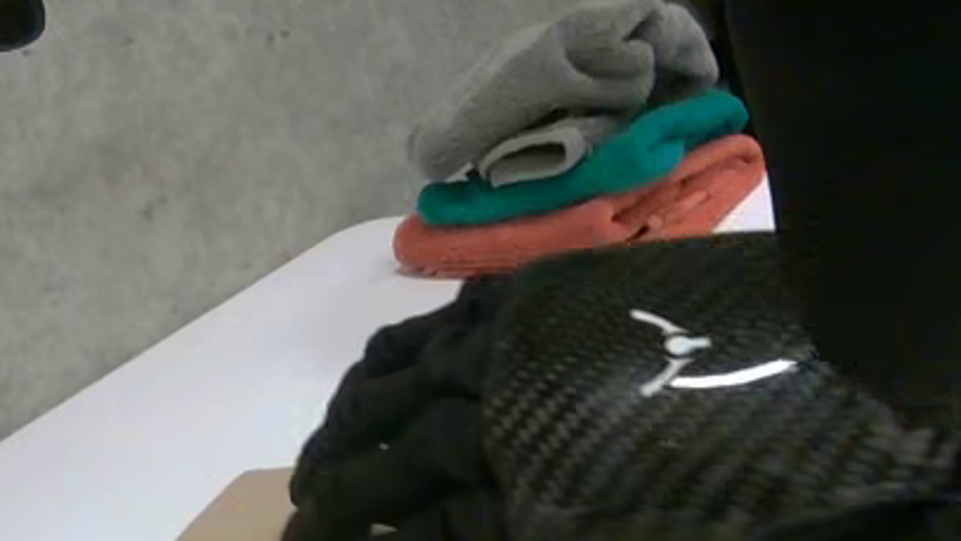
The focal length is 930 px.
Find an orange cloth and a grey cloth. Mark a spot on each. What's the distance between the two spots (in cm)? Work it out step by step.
Orange cloth: at (688, 201), depth ≈ 61.8 cm
Grey cloth: at (610, 57), depth ≈ 57.3 cm
Gap in the image plane ≈ 10.8 cm
Depth gap = 61.8 − 57.3 = 4.5 cm
Straight-line distance = √(gap in the image plane² + depth gap²) = √(10.8² + 4.5²) = 11.7 cm
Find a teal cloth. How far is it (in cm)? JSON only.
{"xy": [645, 152], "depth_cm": 58.1}
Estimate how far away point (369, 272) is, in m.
0.787
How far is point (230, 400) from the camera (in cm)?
61.4
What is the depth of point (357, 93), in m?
1.022
